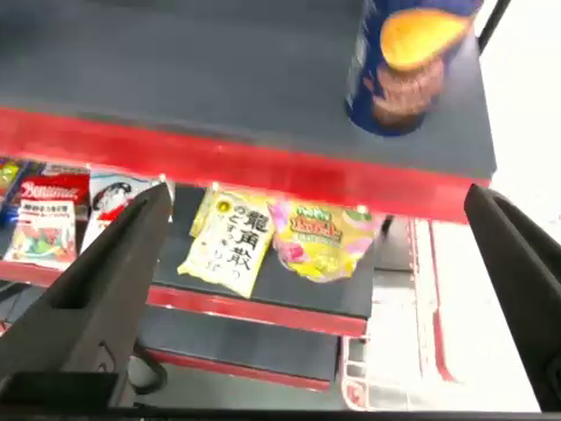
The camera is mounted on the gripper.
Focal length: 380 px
Which of these two is further from the camera: point x=359, y=294, point x=111, y=152?

Point x=359, y=294

Identify whichever of point x=192, y=176 and point x=11, y=252 lies farther from the camera.

Point x=11, y=252

Judging by depth only, is point x=244, y=335 nearer to the viewer than point x=496, y=248? Yes or no?

No

How far is it from point x=496, y=248 over to point x=244, y=335? No need to be exact.

Roughly 0.96 m

What's the distance from my viewpoint to point x=182, y=359? No need to be exact.

Roughly 0.99 m

